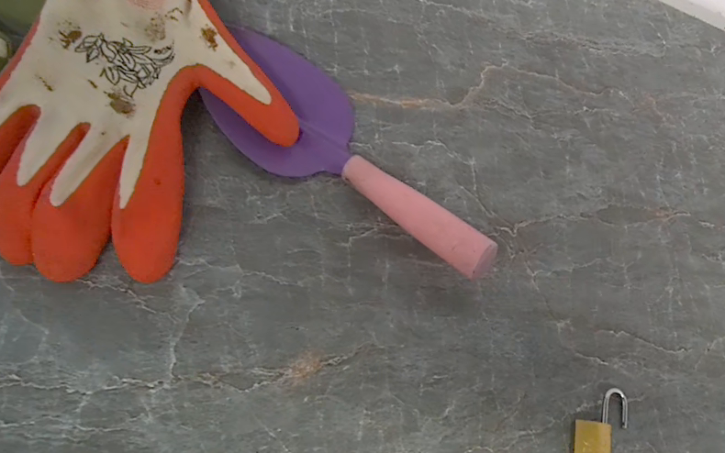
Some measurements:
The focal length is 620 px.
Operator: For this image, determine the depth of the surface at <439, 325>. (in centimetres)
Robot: 38.0 centimetres, roughly.
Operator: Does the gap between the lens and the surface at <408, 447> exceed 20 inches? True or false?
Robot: False
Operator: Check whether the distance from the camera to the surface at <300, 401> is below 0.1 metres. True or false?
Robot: False
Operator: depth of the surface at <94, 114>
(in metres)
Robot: I'd say 0.382 metres.
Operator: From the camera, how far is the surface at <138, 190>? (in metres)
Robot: I'd estimate 0.367 metres.
